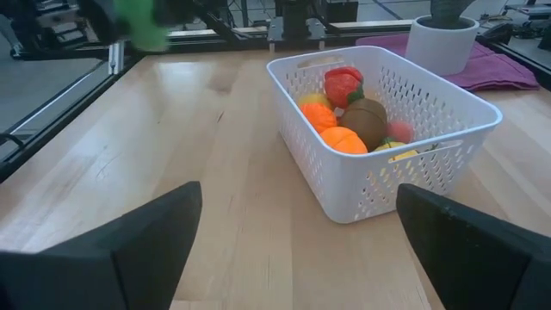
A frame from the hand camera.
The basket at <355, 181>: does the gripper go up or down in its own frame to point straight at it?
Shift down.

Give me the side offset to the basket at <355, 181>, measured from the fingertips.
Roughly 4.9 centimetres right for the basket at <355, 181>.

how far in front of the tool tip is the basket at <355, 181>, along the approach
About 9.0 centimetres.

